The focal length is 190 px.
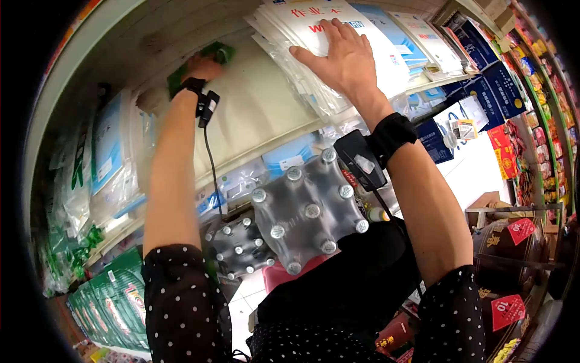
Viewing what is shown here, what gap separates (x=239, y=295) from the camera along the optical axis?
74.7 centimetres

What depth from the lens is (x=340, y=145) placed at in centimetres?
20.1

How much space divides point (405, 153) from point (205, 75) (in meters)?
0.425

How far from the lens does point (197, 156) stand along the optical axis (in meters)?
0.321

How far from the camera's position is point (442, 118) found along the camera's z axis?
0.550 meters

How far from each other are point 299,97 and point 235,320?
3.265ft

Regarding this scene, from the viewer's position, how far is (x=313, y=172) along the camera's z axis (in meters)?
0.347

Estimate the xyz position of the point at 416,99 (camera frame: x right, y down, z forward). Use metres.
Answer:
(0.523, -0.410, 0.726)

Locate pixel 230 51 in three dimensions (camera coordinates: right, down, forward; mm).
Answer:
(-187, -316, 334)

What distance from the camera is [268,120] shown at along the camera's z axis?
0.357 meters

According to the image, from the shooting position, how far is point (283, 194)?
368 mm

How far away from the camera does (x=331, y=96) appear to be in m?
0.237

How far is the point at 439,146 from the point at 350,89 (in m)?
0.575

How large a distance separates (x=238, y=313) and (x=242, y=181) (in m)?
0.675

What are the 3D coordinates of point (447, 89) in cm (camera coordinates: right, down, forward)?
(87.3, -59.2, 81.5)

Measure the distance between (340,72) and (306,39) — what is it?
3.47 inches

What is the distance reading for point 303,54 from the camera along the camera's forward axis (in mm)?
206

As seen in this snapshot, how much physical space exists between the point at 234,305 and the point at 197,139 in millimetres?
810
